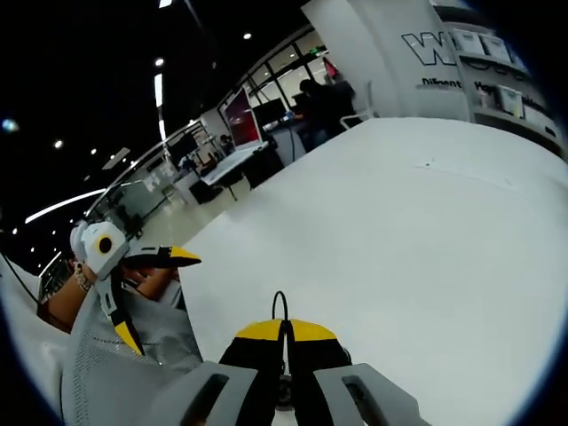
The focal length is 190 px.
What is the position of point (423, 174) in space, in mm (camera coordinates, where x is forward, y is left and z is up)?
(317, -300, 115)

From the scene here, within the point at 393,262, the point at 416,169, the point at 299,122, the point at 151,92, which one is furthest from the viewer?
the point at 151,92

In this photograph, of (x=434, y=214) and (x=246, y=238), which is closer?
(x=434, y=214)

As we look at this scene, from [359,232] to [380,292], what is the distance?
4.46 inches

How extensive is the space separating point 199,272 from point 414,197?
1.530 ft

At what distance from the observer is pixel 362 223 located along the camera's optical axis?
29.4 cm

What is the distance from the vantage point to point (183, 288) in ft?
1.163

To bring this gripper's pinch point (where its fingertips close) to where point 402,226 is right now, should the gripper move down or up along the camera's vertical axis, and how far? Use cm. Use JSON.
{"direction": "up", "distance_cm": 6.2}

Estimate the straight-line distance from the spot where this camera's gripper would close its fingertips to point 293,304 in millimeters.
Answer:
113

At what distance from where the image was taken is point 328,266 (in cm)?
25.6

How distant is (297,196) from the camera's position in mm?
459

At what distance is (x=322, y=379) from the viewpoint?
0.152 feet

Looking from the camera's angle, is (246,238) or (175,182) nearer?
(246,238)

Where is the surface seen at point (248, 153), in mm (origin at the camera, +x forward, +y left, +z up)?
(622, 135, 260)

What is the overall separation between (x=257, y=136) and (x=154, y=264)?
54.5 cm

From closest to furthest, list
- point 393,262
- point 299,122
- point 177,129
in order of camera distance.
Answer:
point 393,262 < point 299,122 < point 177,129

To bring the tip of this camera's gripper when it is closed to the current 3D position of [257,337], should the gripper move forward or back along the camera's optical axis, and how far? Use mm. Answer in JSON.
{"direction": "back", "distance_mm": 50}

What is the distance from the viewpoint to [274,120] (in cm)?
236.0

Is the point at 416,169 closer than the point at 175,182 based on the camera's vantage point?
Yes

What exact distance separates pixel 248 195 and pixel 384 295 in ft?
1.734

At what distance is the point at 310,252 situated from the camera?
0.963 feet

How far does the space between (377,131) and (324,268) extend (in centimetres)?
68.6

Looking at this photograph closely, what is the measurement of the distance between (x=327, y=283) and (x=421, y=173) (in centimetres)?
32.3

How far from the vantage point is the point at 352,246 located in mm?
266

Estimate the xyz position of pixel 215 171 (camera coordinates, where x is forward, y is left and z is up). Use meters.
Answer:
(0.716, 0.293, 0.230)

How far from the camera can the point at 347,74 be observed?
156.8 cm

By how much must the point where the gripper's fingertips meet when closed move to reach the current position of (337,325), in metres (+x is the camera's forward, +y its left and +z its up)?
(0.060, -0.054, -0.048)
